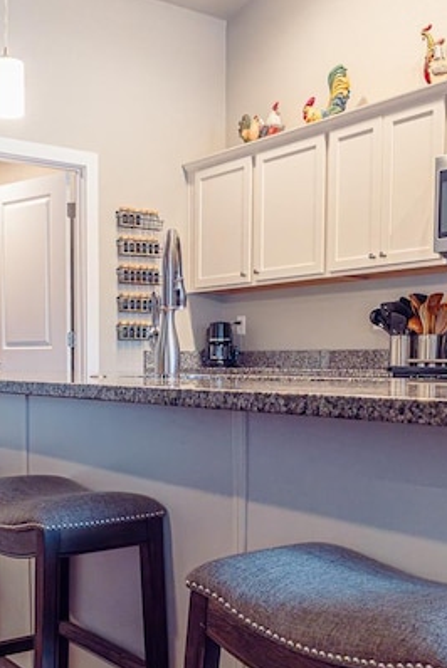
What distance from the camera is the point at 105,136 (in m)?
5.15

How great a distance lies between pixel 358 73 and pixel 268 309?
1.34m

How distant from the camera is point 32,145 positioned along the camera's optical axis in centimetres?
480

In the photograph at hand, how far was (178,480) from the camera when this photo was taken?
67.8 inches

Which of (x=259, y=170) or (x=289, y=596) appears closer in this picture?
(x=289, y=596)

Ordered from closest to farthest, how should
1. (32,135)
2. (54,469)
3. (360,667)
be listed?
1. (360,667)
2. (54,469)
3. (32,135)

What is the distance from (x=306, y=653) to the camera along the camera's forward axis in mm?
968

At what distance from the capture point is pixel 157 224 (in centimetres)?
537

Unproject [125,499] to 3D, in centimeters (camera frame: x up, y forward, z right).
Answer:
(-35, 172, -20)

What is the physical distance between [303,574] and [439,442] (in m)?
0.27

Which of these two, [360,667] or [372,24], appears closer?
[360,667]

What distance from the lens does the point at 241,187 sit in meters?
5.16

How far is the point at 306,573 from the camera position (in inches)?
45.2

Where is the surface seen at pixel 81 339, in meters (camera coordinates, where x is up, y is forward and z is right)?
(-0.04, 4.94, -0.83)

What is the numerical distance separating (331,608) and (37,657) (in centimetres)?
79

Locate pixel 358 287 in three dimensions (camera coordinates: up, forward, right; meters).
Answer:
(0.21, 4.82, 0.71)

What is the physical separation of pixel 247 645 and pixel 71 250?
4128 millimetres

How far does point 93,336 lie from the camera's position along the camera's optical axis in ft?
16.3

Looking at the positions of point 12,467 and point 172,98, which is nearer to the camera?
point 12,467

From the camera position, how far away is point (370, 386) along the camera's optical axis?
1410mm

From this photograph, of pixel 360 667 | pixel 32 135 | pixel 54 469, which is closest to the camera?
pixel 360 667

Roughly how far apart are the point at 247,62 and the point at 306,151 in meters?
1.12

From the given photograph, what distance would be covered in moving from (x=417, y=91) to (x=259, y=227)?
113 centimetres
